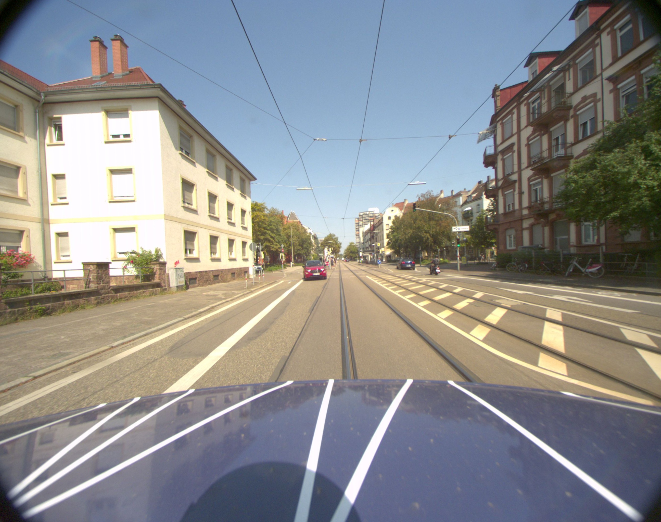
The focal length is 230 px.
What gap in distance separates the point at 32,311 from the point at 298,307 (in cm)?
760

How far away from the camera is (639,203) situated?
835 centimetres

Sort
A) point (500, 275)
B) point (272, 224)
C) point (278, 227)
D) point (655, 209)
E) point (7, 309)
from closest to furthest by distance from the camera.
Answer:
point (7, 309) → point (655, 209) → point (500, 275) → point (272, 224) → point (278, 227)

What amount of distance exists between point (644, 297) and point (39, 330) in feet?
59.2

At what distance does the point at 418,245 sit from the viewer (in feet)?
140

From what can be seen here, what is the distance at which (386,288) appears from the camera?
13.3m

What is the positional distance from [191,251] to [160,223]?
3.06m

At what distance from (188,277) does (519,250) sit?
81.6ft

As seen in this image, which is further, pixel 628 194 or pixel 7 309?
pixel 628 194

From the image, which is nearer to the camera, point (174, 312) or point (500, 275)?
point (174, 312)

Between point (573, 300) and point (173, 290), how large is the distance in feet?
55.5

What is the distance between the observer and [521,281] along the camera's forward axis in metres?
13.3

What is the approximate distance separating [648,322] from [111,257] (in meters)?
19.7

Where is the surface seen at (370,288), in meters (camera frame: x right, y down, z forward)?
(2.25, 1.48, 13.66)

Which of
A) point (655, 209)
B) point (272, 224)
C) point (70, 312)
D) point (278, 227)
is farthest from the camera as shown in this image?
point (278, 227)

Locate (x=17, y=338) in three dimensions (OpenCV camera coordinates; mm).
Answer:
(-7445, 1775, 5493)

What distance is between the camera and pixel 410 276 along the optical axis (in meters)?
20.4

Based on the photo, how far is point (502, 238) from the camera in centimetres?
2422

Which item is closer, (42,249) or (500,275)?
(42,249)

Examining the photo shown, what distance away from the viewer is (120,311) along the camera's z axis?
8.47 m

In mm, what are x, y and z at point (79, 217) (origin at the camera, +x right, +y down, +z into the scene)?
(-12864, -2373, 11856)

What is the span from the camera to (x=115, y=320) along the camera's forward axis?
7.14 m

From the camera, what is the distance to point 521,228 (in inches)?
854
